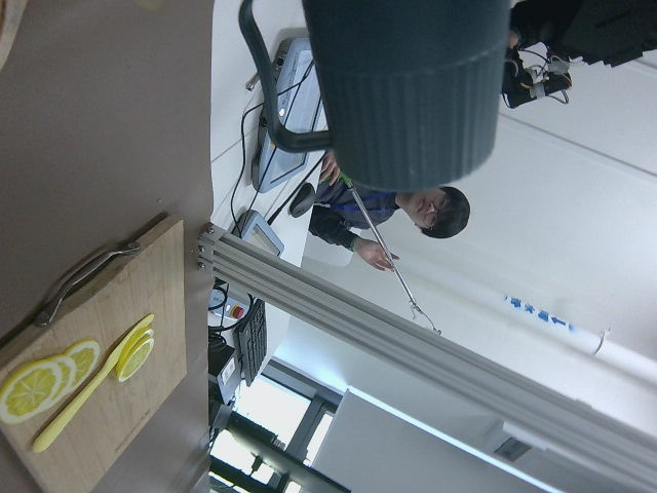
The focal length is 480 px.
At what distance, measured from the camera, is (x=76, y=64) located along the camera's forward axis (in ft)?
1.067

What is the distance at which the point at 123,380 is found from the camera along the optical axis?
54.2cm

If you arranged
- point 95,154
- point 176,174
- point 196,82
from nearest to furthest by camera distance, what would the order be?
point 95,154, point 196,82, point 176,174

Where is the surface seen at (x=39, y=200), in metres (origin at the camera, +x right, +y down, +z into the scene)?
(-0.212, -0.036, 0.349)

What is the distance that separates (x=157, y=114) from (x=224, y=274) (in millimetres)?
248

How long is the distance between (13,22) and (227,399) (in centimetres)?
113.5

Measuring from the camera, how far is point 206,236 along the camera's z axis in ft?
1.965

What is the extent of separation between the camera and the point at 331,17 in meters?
0.171

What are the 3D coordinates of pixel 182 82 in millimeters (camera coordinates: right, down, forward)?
(-136, -154, 441)

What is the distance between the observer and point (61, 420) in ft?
1.494

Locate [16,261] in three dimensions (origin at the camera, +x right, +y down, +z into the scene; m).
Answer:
(-0.232, 0.009, 0.354)

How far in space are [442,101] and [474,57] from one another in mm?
19

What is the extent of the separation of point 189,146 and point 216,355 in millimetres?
720

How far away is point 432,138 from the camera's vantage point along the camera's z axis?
0.634ft

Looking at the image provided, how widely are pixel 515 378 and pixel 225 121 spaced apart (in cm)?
55.6

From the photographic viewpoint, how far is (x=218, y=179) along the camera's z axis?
821mm

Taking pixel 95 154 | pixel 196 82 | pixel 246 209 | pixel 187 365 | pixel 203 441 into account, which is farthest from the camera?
pixel 203 441

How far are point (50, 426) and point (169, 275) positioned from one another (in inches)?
7.37

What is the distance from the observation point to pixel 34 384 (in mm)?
393

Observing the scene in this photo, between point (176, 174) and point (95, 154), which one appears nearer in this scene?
point (95, 154)

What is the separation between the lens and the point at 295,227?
54.52 inches

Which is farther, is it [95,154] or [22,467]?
[22,467]

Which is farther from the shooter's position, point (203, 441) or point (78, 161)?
point (203, 441)
